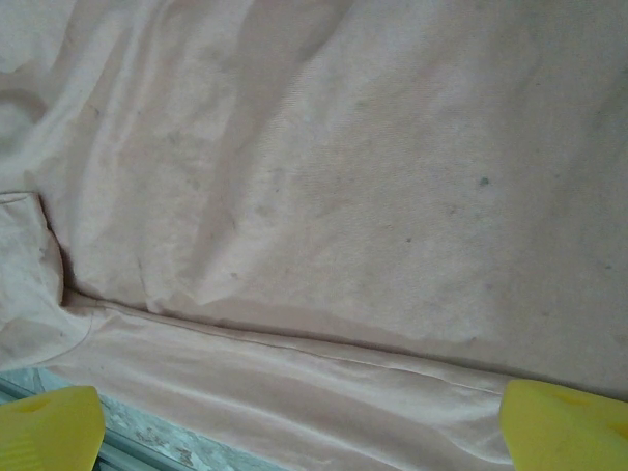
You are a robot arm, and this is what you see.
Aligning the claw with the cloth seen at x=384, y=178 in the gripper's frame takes 4 cm right and 2 cm up.
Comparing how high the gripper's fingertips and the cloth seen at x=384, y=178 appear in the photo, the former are lower.
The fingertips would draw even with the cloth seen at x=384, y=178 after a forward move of 12 cm.
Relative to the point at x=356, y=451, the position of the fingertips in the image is higher.
